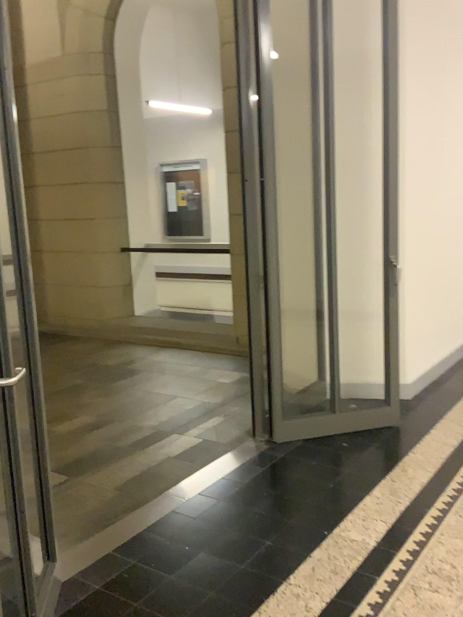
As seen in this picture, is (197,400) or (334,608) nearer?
(334,608)

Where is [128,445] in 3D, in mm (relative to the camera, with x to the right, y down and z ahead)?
(-622, 825, 3871)

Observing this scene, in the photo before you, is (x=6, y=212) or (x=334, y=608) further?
(x=334, y=608)

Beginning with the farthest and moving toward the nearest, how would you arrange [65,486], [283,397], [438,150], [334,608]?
[438,150] > [283,397] > [65,486] > [334,608]

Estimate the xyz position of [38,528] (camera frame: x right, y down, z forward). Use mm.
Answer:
(-661, 756, 2214)

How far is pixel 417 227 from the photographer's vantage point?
173 inches

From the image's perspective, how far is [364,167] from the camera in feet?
13.9

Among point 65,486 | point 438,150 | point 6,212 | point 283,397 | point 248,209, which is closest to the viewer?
point 6,212

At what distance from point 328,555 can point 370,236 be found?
7.72ft

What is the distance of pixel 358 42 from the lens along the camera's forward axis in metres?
4.12

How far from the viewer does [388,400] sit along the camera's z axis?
4.20m

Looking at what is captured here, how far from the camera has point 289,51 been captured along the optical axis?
14.0 ft

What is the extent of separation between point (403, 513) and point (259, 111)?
7.10ft

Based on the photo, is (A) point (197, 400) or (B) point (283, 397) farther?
(A) point (197, 400)

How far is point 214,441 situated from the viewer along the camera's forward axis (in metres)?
3.86

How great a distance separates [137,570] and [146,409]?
6.45ft

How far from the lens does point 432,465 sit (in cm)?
338

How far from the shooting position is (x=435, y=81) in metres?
4.50

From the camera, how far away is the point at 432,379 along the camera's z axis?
15.3 ft

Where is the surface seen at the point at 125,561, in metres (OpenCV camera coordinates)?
(-0.43, 1.04, 2.64)

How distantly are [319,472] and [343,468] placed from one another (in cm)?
13

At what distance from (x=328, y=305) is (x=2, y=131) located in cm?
298

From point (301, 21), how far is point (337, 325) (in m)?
2.08
